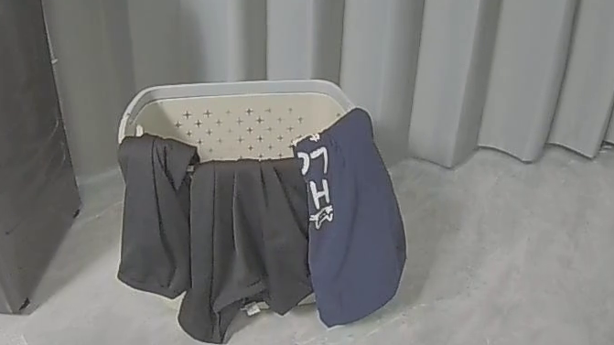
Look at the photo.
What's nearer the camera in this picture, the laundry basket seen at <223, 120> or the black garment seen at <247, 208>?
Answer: The black garment
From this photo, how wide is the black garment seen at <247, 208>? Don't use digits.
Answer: Seventeen centimetres
